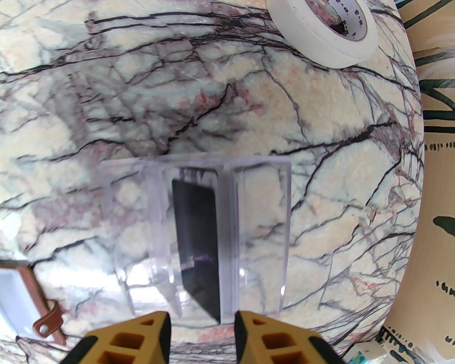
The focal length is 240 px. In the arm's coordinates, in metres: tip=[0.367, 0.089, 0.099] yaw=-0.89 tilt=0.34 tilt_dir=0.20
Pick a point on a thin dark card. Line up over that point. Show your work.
Thin dark card: at (203, 211)
Where the gripper would land: (188, 225)
Offset right in the image ≈ 0.003 m
Offset up in the image ≈ 0.027 m
Image right, in the arm's axes = (cos(yaw), sin(yaw)) = (cos(-0.89), sin(-0.89)) = (0.629, -0.777)
Image up, in the arm's axes = (-sin(yaw), cos(yaw)) = (0.777, 0.629)
Move = offset right · image right + offset up · image up = 0.003 · (0.629, -0.777) + 0.027 · (0.777, 0.629) = (0.023, 0.015) m
Target = tip + move = (0.367, 0.089) + (0.023, 0.015) = (0.390, 0.104) m
Distance to move = √(0.023² + 0.015²) = 0.027 m
Lined up before the move (within 0.02 m)? 0.027 ≥ 0.02, so no
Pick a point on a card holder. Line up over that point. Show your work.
Card holder: at (26, 315)
Where the gripper would land: (188, 225)
Offset right in the image ≈ -0.182 m
Offset up in the image ≈ -0.101 m
Image right, in the arm's axes = (cos(yaw), sin(yaw)) = (cos(-0.89), sin(-0.89)) = (0.629, -0.777)
Image up, in the arm's axes = (-sin(yaw), cos(yaw)) = (0.777, 0.629)
Move = offset right · image right + offset up · image up = -0.182 · (0.629, -0.777) + (-0.101) · (0.777, 0.629) = (-0.193, 0.078) m
Target = tip + move = (0.367, 0.089) + (-0.193, 0.078) = (0.174, 0.167) m
Distance to move = √((-0.193)² + 0.078²) = 0.208 m
Lined up before the move (within 0.02 m)? 0.208 ≥ 0.02, so no
